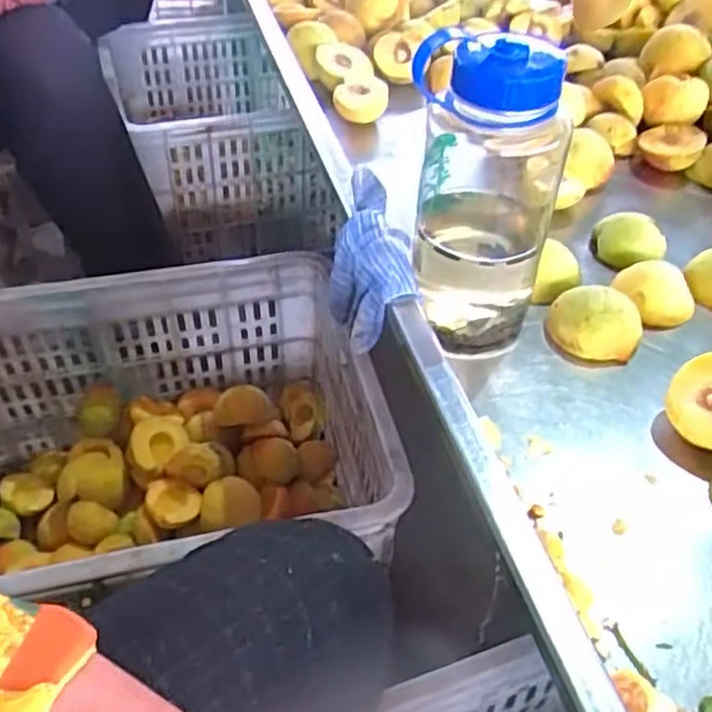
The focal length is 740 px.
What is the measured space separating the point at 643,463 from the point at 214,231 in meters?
0.849

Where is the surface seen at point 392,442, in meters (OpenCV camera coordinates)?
(0.032, 0.075, 0.640)

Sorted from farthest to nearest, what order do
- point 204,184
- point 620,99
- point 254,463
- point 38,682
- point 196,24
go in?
1. point 196,24
2. point 204,184
3. point 254,463
4. point 620,99
5. point 38,682

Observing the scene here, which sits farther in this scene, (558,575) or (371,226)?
(371,226)

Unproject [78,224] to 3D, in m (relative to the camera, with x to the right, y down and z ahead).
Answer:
(-0.412, -0.195, 1.091)

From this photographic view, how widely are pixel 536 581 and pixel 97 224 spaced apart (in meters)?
0.909

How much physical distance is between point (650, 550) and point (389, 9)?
0.667 meters

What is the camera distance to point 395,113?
0.770m

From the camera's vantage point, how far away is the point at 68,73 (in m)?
0.883

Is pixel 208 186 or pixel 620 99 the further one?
pixel 208 186

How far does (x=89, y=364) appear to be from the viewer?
855 mm

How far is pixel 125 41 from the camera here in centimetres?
122.4

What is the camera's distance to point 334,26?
2.745 feet

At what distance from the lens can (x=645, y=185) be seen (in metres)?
0.709

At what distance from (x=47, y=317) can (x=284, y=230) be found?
0.483 m

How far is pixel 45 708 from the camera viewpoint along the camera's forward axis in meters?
0.231

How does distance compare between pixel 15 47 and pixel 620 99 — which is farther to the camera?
pixel 15 47

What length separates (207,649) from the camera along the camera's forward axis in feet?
1.312

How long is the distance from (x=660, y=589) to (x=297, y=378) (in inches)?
23.47

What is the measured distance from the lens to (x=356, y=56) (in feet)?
2.606

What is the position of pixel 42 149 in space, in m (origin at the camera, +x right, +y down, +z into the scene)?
(-0.418, -0.275, 0.983)

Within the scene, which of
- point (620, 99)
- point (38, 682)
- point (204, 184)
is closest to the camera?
point (38, 682)

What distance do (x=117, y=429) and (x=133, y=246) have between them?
360 mm
